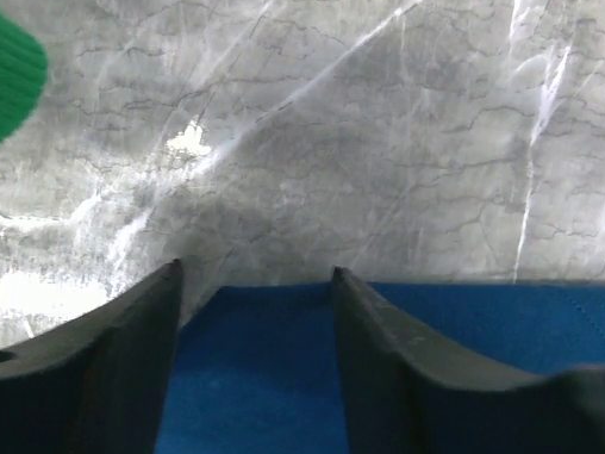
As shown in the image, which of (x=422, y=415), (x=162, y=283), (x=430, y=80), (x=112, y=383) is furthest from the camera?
(x=430, y=80)

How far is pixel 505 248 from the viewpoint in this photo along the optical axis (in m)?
0.16

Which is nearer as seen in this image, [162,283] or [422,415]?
[422,415]

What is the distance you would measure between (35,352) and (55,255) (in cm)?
7.9

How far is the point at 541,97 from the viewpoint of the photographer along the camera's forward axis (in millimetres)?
155

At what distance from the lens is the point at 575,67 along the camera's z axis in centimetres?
15.4

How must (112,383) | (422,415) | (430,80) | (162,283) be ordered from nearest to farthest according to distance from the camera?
(422,415), (112,383), (162,283), (430,80)

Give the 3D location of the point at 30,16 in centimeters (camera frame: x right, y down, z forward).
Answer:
(-8.0, -6.2, 13.1)

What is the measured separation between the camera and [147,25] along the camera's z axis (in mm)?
135

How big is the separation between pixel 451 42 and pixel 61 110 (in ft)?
0.40

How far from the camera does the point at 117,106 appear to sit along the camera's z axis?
0.455 feet

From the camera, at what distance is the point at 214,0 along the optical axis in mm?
136

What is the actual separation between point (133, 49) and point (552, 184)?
0.14 metres

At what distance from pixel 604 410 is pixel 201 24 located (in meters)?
0.14

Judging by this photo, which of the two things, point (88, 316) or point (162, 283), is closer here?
point (88, 316)

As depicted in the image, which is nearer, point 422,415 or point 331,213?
point 422,415

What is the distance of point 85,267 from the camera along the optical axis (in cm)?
14.7

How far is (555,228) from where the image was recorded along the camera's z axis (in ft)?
0.54

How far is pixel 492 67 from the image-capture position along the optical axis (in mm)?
151

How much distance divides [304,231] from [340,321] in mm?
31

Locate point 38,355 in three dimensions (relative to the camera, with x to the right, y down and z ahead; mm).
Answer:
(-43, 21, 73)

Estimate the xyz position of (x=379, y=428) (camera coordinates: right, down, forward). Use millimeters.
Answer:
(14, 37, 88)

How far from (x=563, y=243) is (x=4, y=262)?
188mm
